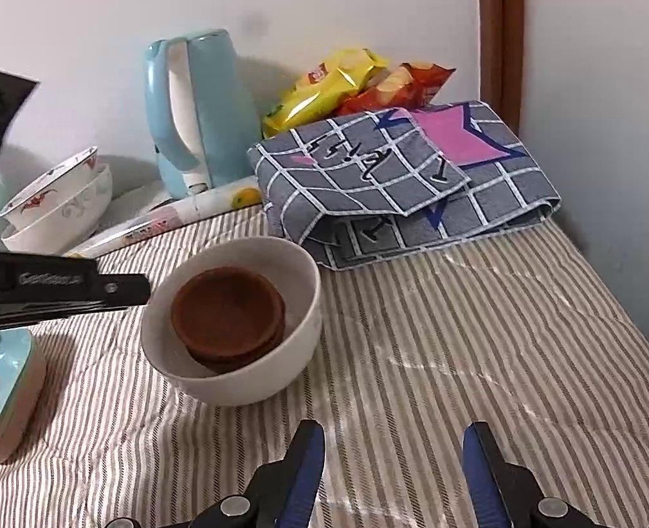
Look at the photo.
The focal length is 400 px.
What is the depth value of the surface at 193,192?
approx. 44.4 cm
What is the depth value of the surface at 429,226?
approx. 34.1 cm
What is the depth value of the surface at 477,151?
approx. 36.1 cm
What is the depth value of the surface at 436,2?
approx. 48.9 cm
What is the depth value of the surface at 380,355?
approx. 25.6 cm
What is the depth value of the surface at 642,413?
approx. 17.6 cm
